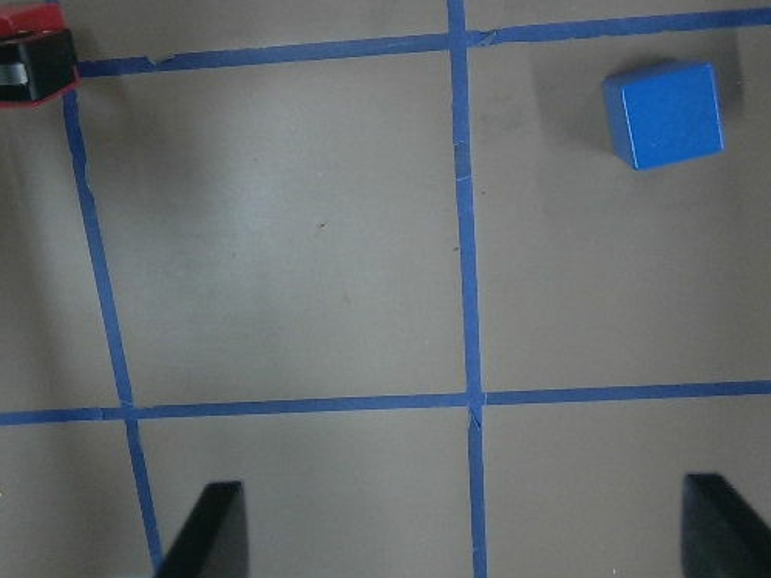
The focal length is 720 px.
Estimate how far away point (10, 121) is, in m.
0.46
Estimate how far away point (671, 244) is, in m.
0.46
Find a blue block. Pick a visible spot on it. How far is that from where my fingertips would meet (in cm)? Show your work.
Where the fingertips would meet: at (460, 495), depth ≈ 16.0 cm
Blue block: at (662, 107), depth ≈ 38.6 cm
Ahead = object depth − fingertip depth = 38.6 − 16.0 = 22.6 cm
Right of the fingertips ≈ 12.6 cm
Down from the fingertips ≈ -12.8 cm
Distance = √(ahead² + right² + down²) = √(22.6² + 12.6² + (-12.8)²) = 28.9 cm
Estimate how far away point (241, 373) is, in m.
0.50
